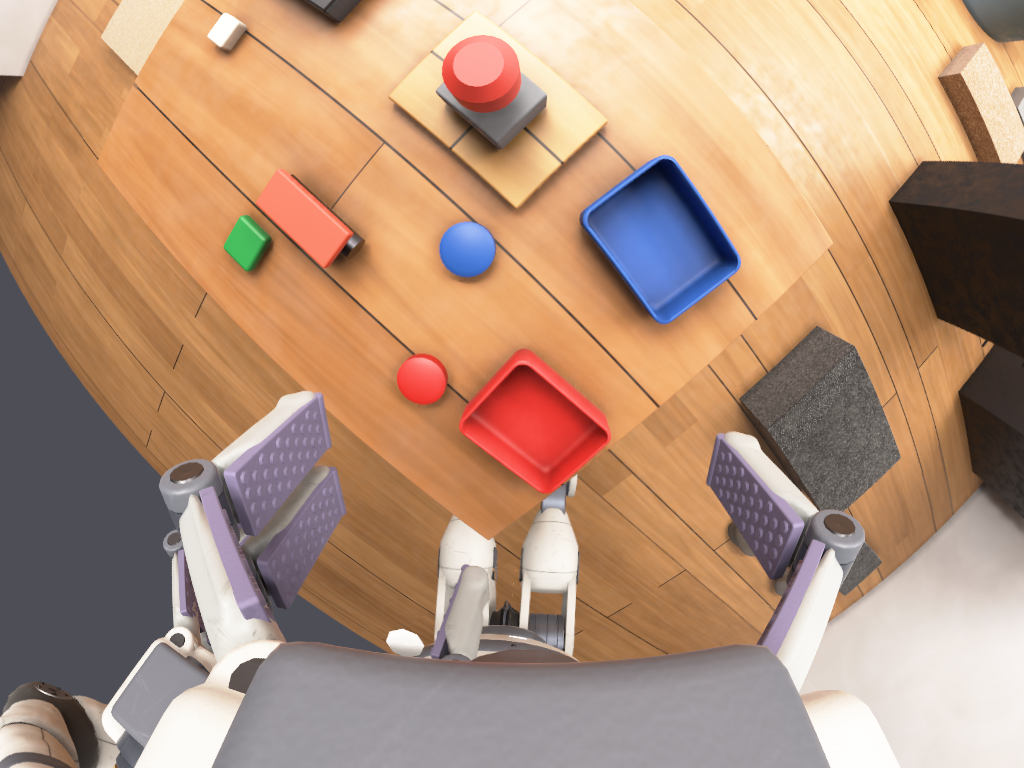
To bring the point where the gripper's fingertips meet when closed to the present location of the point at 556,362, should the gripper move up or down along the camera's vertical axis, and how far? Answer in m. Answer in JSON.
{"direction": "up", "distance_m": 0.042}

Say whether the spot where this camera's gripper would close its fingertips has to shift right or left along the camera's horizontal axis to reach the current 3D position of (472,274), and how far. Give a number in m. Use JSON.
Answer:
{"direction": "left", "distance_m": 0.034}

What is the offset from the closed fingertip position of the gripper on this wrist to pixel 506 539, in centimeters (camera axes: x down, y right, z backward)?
(51.4, -2.2, -131.8)

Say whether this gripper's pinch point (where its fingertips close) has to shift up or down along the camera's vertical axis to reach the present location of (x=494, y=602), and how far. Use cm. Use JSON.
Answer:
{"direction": "down", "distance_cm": 38.7}

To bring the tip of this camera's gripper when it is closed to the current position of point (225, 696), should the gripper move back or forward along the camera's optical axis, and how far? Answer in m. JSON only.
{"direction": "back", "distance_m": 0.099}

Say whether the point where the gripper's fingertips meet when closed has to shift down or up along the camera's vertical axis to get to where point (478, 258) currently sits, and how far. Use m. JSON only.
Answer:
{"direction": "up", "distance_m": 0.120}

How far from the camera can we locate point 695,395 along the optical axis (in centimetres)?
120.4

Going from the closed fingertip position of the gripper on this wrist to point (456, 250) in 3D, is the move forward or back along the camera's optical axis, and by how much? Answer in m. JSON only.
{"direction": "forward", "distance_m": 0.196}

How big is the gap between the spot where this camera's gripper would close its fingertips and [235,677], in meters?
0.102

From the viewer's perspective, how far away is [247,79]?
11.13 inches

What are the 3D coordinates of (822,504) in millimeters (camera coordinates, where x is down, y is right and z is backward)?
(378, 974, -1099)

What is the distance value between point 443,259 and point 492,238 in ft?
0.137

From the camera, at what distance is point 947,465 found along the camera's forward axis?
1244 mm

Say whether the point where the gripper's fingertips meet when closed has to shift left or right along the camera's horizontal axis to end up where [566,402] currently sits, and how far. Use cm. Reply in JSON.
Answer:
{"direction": "right", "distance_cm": 4.4}

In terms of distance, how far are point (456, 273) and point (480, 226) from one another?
42mm

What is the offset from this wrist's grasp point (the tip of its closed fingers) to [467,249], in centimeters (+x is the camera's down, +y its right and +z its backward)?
(-12.7, -3.8, -19.5)

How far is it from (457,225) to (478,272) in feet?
0.133

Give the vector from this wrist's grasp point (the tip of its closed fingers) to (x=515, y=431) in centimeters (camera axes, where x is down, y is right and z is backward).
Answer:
(2.0, 0.0, -26.5)

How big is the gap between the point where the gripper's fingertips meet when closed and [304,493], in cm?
6.7

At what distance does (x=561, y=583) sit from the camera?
71.3 centimetres
